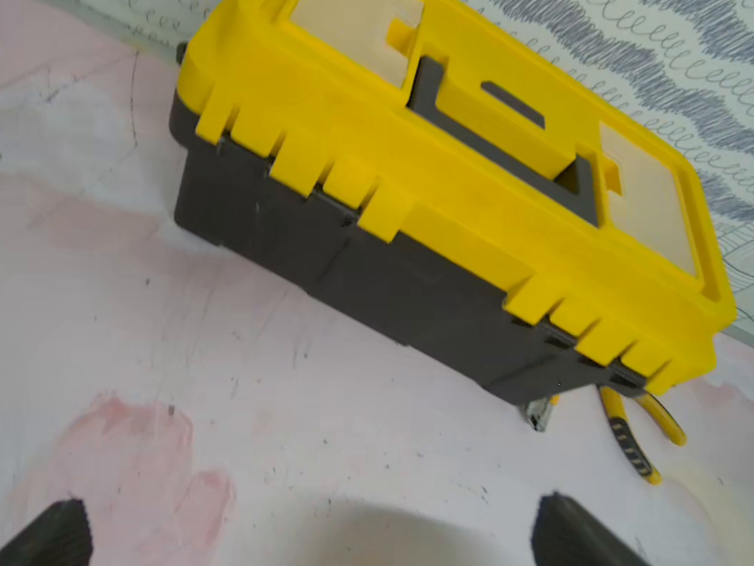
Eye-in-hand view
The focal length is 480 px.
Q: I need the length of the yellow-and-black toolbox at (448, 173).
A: 32.6 cm
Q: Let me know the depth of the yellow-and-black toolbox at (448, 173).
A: 24.3 cm
